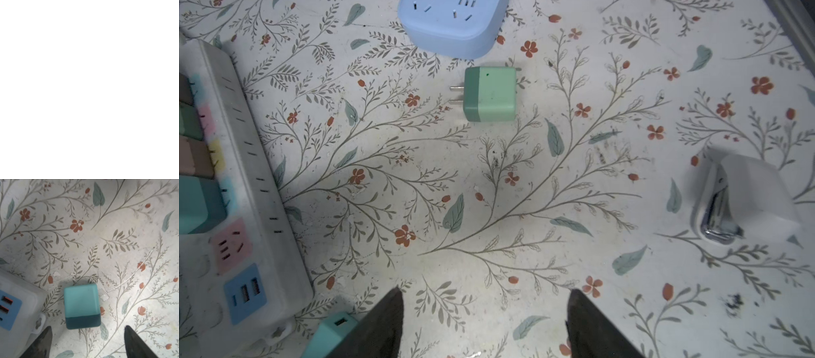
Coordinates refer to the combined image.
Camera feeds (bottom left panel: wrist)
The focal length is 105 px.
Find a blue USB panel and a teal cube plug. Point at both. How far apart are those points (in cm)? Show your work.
Blue USB panel: pixel (3, 308), depth ≈ 11.6 cm
Teal cube plug: pixel (82, 306), depth ≈ 12.1 cm
Gap in the image plane ≈ 8.7 cm
Depth gap = 12.1 − 11.6 = 0.5 cm
Distance = √(gap in the image plane² + depth gap²) = √(8.7² + 0.5²) = 8.7 cm
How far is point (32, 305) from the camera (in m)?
0.12
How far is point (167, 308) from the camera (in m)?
0.14
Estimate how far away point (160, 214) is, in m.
0.15
